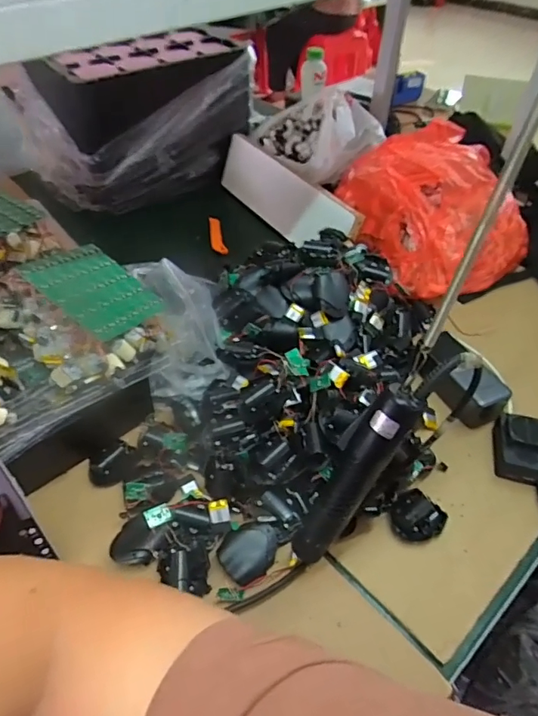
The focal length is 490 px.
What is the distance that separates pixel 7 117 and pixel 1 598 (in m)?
1.14

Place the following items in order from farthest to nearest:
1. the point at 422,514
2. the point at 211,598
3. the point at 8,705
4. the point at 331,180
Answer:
the point at 331,180 > the point at 422,514 > the point at 211,598 > the point at 8,705

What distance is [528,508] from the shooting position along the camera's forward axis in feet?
1.86

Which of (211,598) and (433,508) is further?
(433,508)

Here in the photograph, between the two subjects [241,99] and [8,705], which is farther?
[241,99]

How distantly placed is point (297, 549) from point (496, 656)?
782 mm

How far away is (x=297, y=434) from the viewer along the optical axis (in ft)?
1.78

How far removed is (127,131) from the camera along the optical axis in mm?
906

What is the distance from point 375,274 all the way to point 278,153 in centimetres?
40.6

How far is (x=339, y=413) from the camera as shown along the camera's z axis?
536mm

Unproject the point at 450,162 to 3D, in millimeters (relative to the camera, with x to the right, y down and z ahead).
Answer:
(275, -297, 745)

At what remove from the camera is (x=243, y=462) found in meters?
0.52

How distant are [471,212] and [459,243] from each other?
0.240ft

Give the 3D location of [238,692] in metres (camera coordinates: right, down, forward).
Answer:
(-0.011, 0.121, 0.178)

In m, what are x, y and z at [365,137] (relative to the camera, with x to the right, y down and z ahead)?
(0.188, -0.432, 0.955)

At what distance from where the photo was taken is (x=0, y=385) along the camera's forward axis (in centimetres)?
46.3

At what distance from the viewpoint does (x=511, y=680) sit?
977mm

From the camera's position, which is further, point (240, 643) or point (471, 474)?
point (471, 474)

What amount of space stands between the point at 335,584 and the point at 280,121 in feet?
2.99

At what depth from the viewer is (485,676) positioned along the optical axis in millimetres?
1000

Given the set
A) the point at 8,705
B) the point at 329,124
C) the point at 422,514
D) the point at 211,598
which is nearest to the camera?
the point at 8,705

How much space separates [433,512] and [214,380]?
12.12 inches

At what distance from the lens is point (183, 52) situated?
941mm
